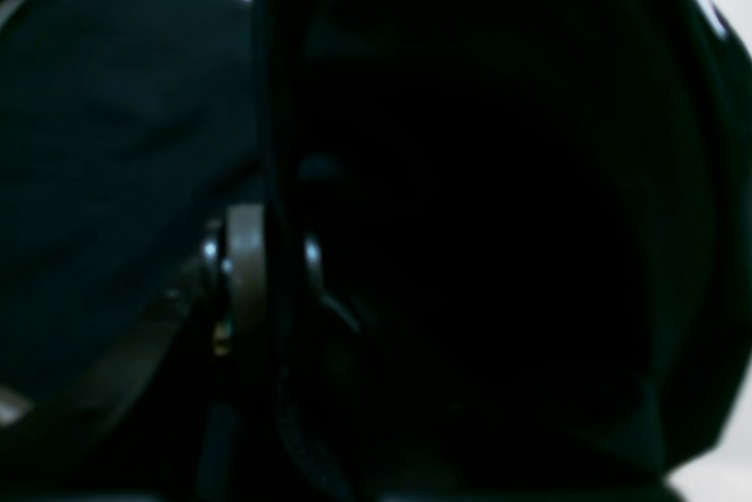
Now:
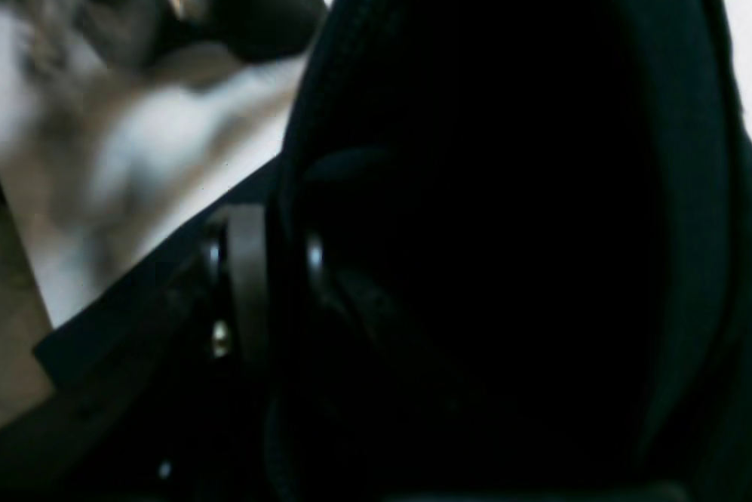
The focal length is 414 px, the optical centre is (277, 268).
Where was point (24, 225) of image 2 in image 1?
out of view
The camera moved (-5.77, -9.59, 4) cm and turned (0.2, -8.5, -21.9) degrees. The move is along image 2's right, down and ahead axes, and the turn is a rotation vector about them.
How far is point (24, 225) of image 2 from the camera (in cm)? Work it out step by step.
Same point in image 1: out of view, so can't triangulate
Depth by eye ≈ 19.3 cm
